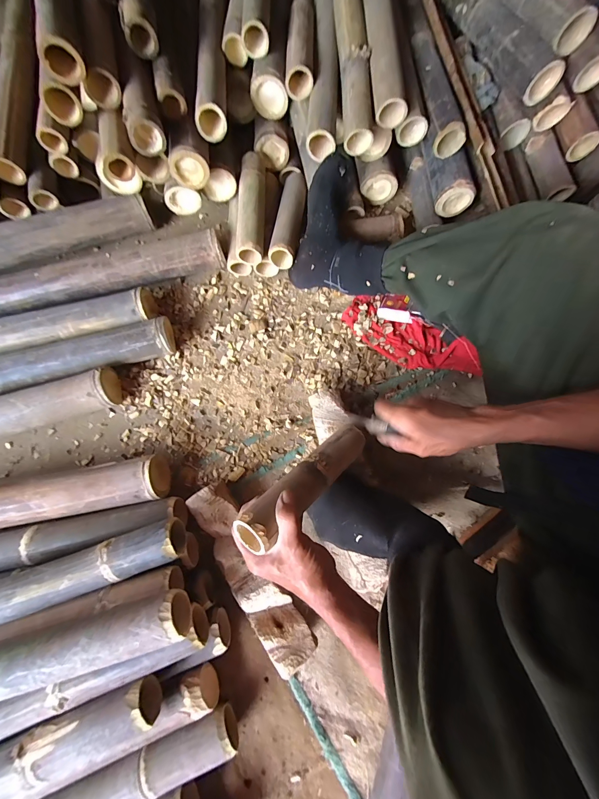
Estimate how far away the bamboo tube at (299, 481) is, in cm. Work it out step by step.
Edge pixels: (355, 425), (241, 545)
Actual span: about 23.6 cm
Span in pixels = sqrt((355 - 241)^2 + (545 - 425)^2) = 166 px
Focal length: about 310 px
Depth = focal length * actual span / span in pixels = 310 * 23.6 / 166 = 44.1 cm
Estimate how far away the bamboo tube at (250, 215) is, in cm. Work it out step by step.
Edge pixels: (252, 151), (249, 265)
Actual span: about 23.5 cm
Span in pixels = sqrt((252 - 249)^2 + (265 - 151)^2) = 114 px
Depth = focal length * actual span / span in pixels = 310 * 23.5 / 114 = 63.9 cm
